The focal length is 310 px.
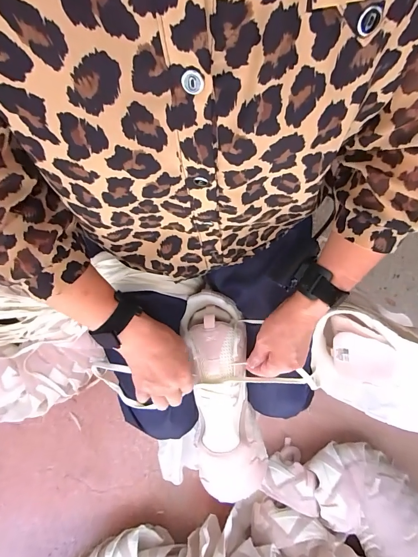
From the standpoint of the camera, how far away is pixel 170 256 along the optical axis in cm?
35.8

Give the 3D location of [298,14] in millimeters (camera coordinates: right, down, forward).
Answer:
(42, -125, 147)

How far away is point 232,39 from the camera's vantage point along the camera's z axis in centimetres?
15.8

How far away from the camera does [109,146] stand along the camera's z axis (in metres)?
0.194

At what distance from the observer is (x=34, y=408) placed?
709 millimetres

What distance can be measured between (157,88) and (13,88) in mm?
80

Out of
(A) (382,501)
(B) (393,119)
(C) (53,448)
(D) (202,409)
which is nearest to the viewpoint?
(B) (393,119)

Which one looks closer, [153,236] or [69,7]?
[69,7]

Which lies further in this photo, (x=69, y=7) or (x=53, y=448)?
(x=53, y=448)

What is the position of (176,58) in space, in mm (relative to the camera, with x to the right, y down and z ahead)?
(-16, -113, 158)

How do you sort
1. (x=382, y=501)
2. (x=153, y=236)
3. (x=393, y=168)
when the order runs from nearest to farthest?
(x=393, y=168) → (x=153, y=236) → (x=382, y=501)

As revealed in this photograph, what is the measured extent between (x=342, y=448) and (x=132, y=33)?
85.2 cm

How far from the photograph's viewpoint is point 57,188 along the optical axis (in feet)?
0.806

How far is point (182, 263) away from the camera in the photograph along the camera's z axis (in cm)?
37.7

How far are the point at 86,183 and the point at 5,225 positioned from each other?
0.086 metres

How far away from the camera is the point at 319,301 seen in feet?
1.072

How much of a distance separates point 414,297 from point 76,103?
993 millimetres

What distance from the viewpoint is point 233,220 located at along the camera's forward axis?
30.8cm

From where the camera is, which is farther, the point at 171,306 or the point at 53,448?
the point at 53,448

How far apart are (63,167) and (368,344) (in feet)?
1.512

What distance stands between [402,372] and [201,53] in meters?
0.453

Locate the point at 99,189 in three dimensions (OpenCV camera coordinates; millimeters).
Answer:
(-82, -67, 232)

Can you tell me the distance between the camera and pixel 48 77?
0.536ft
